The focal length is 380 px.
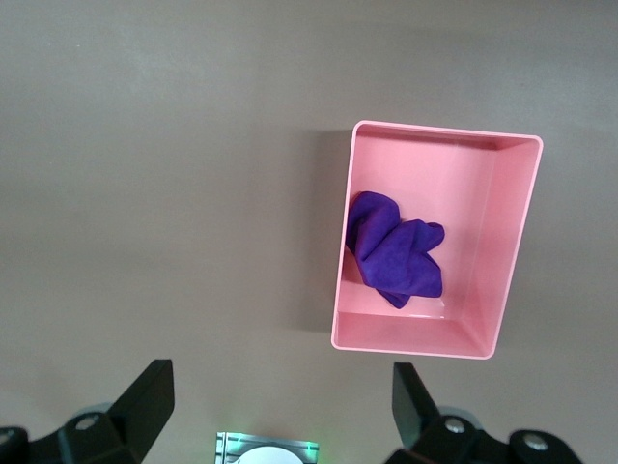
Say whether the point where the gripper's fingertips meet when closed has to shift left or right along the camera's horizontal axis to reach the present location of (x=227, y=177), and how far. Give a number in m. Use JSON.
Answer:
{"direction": "left", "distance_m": 0.119}

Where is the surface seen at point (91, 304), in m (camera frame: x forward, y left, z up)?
(0.641, 0.380, -0.123)

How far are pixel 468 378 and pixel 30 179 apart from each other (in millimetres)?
812

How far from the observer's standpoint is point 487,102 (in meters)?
0.547

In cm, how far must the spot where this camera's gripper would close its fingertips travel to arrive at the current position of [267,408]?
59.8

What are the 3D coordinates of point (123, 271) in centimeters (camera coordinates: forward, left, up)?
(62.3, 31.5, -6.3)

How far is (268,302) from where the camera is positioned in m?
0.635

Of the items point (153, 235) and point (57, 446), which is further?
point (153, 235)

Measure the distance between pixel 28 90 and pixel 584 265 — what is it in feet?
2.994

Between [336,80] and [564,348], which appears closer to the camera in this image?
[336,80]

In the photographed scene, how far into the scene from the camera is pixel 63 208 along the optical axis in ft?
1.953

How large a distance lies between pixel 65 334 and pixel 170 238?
0.275 m

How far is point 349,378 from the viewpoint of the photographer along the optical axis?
675 millimetres

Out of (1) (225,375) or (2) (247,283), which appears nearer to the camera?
(2) (247,283)

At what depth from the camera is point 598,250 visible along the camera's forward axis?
1.983ft

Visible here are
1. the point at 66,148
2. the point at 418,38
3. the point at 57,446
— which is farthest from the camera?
the point at 66,148

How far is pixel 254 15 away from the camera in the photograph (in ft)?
1.705

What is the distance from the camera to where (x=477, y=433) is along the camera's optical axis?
0.102 m

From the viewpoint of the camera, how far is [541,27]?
0.520m

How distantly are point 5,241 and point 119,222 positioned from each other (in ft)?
0.647

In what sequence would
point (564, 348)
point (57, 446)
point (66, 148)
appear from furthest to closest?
point (564, 348)
point (66, 148)
point (57, 446)

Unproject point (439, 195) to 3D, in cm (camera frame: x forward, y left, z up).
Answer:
(58.4, -20.1, 5.9)

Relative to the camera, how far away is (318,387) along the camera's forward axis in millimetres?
681

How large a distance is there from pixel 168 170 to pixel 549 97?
0.582 meters

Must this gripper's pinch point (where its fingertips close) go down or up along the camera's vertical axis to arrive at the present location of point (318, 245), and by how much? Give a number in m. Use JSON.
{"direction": "up", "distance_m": 0.041}

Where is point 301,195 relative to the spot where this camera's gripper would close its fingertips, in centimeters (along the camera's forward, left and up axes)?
(42.1, 0.4, 11.9)

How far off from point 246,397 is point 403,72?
612mm
